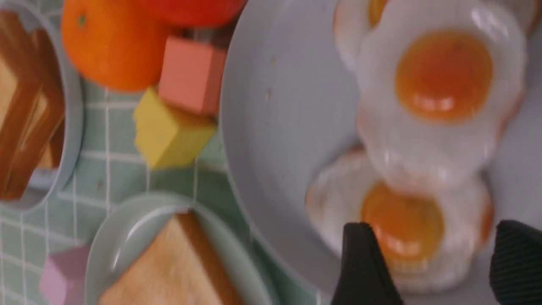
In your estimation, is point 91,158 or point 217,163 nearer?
point 217,163

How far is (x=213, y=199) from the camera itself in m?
0.265

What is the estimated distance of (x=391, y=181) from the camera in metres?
0.188

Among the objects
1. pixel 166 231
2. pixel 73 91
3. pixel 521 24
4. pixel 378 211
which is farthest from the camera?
pixel 73 91

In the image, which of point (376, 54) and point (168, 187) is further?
point (168, 187)

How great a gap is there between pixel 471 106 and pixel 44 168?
1.102ft

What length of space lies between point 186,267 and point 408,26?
18.9 cm

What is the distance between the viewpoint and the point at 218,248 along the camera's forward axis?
258mm

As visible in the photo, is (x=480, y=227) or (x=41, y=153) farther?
(x=41, y=153)

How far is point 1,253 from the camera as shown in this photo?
43.7cm

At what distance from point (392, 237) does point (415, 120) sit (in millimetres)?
58

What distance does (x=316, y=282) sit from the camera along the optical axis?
0.676ft

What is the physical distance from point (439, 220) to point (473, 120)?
1.96 inches

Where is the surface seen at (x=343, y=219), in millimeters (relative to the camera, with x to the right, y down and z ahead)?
(35, 33, 209)

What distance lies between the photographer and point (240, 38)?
0.223 metres

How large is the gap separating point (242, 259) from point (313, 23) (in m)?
0.151

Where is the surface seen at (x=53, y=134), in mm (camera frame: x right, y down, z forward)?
(-187, -21, 321)

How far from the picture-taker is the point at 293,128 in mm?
227

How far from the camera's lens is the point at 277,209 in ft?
0.749

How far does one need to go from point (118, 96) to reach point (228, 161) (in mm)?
134

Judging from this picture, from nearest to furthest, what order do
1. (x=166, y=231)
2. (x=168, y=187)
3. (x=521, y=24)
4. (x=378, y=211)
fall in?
(x=521, y=24) < (x=378, y=211) < (x=166, y=231) < (x=168, y=187)

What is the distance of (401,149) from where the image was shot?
7.06 inches

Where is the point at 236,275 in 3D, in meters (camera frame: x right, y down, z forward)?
(-0.028, 0.076, 0.252)
